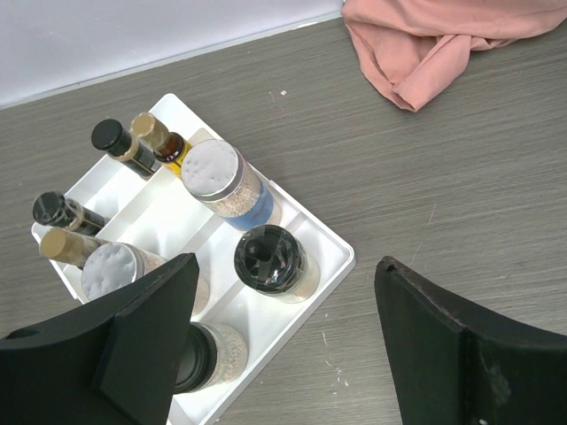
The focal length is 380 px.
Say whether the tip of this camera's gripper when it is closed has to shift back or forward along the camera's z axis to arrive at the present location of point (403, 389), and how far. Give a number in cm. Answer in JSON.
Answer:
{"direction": "back", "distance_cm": 3.8}

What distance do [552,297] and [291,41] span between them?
46.1 centimetres

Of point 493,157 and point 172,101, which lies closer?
point 493,157

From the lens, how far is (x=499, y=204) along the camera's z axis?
0.418 m

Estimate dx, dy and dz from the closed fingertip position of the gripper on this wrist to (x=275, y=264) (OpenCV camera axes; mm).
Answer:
(-6, 26, 190)

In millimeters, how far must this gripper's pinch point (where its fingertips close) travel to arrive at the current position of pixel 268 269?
193

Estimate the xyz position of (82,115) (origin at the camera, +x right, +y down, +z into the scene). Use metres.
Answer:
(-0.321, -0.155, 0.617)

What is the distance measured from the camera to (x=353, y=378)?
400mm

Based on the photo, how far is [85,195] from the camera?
1.791 ft

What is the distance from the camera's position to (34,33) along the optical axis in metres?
0.564

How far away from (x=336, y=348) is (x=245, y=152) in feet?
0.902

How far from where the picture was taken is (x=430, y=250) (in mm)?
422

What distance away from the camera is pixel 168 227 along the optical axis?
1.673ft

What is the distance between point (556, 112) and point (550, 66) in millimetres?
62

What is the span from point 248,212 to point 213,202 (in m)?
0.051

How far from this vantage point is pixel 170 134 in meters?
0.403

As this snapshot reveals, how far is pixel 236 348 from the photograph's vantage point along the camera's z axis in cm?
40.3

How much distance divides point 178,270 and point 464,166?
1.323ft

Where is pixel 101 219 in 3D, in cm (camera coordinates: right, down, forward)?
(-24.1, 0.9, 51.0)

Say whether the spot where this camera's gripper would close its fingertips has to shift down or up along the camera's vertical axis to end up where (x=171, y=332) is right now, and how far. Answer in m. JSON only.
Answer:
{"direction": "down", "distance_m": 0.018}

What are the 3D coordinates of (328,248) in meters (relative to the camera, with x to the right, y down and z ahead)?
(0.052, 0.042, 0.445)

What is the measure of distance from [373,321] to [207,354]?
0.181 m

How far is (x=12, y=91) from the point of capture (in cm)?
66.9

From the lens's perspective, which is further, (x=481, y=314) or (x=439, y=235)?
(x=439, y=235)

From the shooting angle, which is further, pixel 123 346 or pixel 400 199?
pixel 400 199

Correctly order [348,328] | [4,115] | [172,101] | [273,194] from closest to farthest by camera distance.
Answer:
[348,328]
[273,194]
[172,101]
[4,115]

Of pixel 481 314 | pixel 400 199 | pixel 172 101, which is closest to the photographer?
pixel 481 314
